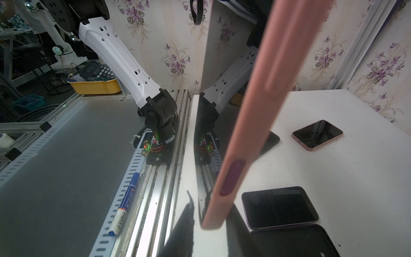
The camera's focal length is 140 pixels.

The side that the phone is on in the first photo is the right.
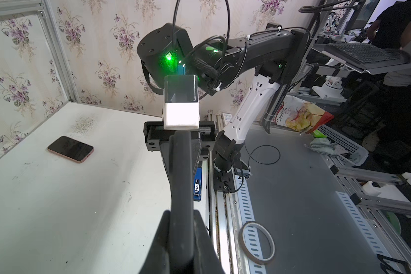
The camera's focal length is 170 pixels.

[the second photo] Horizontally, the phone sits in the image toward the left.
